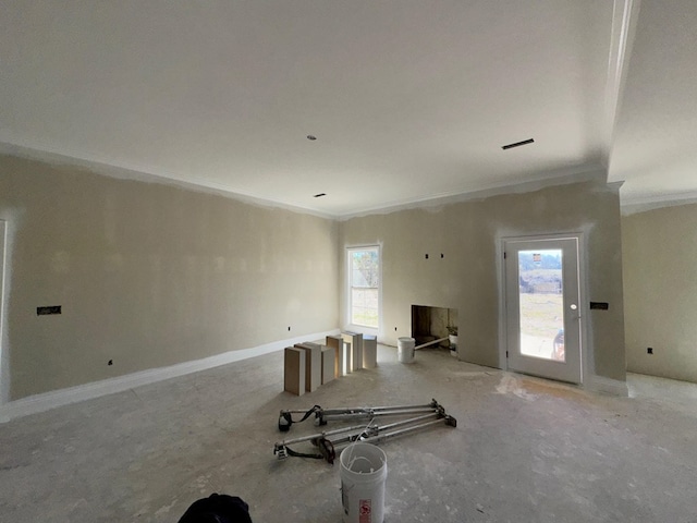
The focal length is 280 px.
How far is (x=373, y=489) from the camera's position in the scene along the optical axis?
157 cm

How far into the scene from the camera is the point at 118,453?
233cm

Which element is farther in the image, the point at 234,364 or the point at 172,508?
the point at 234,364

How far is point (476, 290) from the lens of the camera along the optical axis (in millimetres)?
4582

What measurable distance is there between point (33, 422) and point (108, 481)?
161 centimetres

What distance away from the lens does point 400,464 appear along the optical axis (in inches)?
86.8

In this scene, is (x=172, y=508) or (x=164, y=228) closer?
(x=172, y=508)

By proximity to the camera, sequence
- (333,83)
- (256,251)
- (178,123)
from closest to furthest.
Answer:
(333,83) → (178,123) → (256,251)

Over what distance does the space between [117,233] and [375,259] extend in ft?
14.4

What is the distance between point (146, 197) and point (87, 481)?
3.20m

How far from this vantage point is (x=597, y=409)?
307cm

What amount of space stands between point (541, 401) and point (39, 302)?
227 inches

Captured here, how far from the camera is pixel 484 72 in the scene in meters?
1.92

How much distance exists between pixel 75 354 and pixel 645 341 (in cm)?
772

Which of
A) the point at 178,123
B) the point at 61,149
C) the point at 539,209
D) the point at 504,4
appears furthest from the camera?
the point at 539,209

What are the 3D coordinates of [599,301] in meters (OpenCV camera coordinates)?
(3.20, 0.51, 3.58)

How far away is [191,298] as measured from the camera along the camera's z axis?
4.27 meters

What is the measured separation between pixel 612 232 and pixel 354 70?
3.77 metres

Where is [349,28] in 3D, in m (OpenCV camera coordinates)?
(0.00, -1.32, 1.59)

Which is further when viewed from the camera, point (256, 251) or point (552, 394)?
point (256, 251)

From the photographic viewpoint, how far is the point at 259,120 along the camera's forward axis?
2.57 m

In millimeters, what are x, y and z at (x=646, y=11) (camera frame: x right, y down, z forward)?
(1279, -1074, 1204)

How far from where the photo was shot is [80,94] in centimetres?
220
